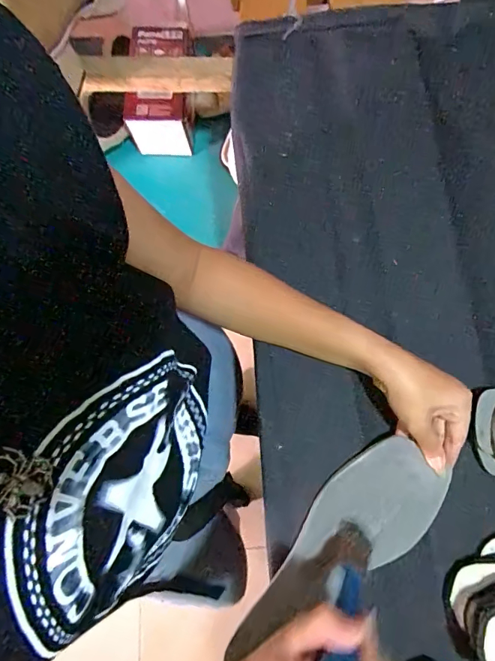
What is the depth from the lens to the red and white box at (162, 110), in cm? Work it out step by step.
Edges: (158, 27), (158, 156)
Physical size across the line of sight ≈ 21.5 cm
Size in the image = 156 - 27 = 129 px
Focal length ≈ 420 px
Depth = focal length × physical size / size in the image = 420 × 21.5 / 129 = 70.0 cm
